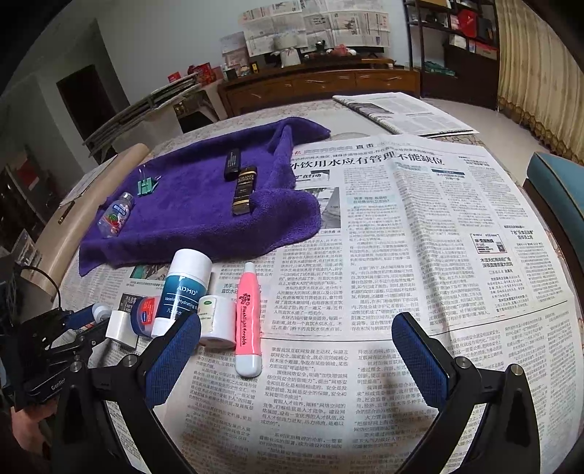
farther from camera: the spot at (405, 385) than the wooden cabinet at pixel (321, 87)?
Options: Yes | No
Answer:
No
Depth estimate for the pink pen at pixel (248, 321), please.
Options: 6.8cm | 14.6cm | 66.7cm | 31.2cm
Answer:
14.6cm
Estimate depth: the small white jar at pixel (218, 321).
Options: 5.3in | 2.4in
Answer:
5.3in
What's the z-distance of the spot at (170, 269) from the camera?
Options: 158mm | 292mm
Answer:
158mm
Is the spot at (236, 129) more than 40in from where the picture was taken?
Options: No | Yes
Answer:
No
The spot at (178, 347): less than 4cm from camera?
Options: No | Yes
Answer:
No
